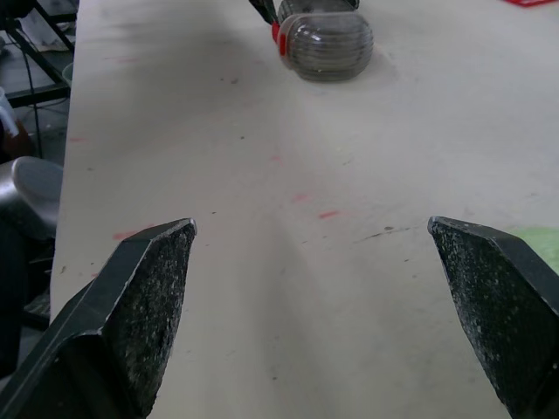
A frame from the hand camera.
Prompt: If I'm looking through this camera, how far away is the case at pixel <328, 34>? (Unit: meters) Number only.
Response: 0.254

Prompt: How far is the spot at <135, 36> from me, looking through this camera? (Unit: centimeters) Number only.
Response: 34.1

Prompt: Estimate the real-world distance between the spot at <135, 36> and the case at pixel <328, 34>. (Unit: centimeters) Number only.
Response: 20.7

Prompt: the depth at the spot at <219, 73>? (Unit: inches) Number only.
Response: 11.3

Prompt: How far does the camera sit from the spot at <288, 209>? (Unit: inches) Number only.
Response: 7.1

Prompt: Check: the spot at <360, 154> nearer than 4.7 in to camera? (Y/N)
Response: N.

